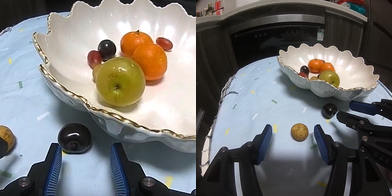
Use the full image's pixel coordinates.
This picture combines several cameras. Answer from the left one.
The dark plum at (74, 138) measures 28 mm across.
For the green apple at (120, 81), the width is 46 mm.
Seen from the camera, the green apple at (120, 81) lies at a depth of 154 mm.
